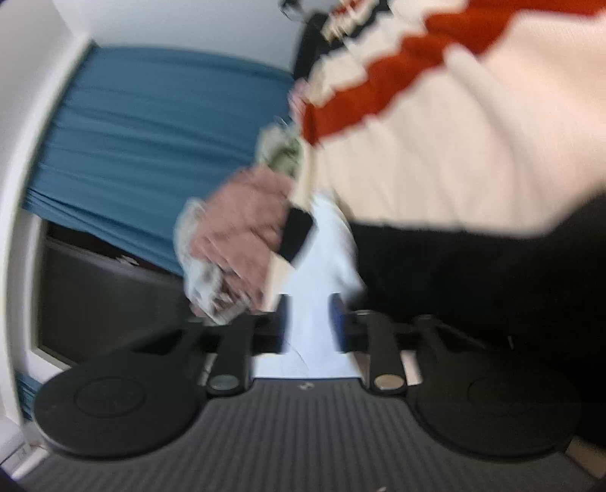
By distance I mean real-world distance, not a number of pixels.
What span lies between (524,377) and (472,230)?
6.9 cm

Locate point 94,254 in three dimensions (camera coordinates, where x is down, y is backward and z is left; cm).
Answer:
(12.9, -148.9, 142.9)

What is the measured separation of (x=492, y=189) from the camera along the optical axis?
0.094 meters

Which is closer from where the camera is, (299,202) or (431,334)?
(431,334)

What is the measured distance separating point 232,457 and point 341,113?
1.162 feet

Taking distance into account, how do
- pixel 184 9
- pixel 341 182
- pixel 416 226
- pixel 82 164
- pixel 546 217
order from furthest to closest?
pixel 82 164
pixel 184 9
pixel 341 182
pixel 416 226
pixel 546 217

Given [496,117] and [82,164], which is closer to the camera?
[496,117]

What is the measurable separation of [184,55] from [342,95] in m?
1.775

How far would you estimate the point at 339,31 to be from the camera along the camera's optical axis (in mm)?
449

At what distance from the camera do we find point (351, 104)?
1.003ft

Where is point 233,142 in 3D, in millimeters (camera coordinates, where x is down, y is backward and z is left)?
(-541, -1543, 435)

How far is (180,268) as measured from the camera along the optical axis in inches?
56.32

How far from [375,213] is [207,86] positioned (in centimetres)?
174.6

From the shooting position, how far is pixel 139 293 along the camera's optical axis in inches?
61.03

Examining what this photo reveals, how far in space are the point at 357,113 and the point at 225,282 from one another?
36.97 inches

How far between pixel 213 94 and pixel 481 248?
5.941 ft

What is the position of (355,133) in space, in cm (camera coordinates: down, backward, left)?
(-10.9, -28.6, -5.1)

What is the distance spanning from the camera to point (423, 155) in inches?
6.11

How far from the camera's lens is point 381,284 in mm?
180

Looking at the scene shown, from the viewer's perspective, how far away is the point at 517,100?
7.9 centimetres

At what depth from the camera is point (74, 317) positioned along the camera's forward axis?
141.3cm

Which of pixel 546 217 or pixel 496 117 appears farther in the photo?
pixel 496 117

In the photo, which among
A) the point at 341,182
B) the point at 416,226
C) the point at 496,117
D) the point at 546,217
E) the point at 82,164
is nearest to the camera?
the point at 546,217
